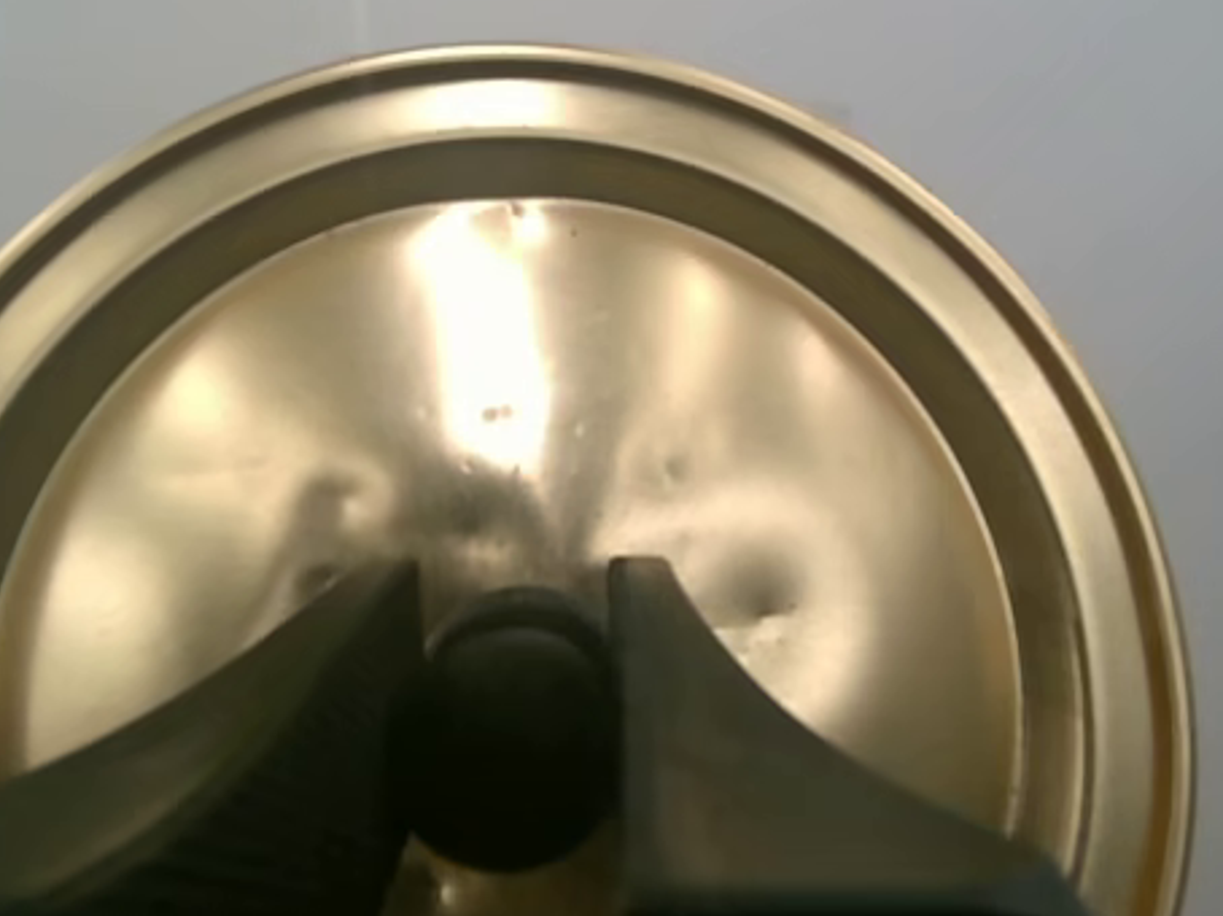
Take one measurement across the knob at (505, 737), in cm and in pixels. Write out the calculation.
Actual size ≈ 2.9 cm
Edges: (505, 591), (505, 871)
Size in the image = 871 − 591 = 280 px
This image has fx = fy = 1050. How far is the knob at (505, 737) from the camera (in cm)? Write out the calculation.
Depth = focal length × actual size ÷ size in the image = 1050 × 2.9 ÷ 280 = 10.9 cm
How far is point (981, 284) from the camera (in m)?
0.139
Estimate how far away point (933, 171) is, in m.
0.347
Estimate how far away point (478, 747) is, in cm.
11.1
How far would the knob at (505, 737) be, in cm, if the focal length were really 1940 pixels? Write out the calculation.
Depth = focal length × actual size ÷ size in the image = 1940 × 2.9 ÷ 280 = 20.1 cm
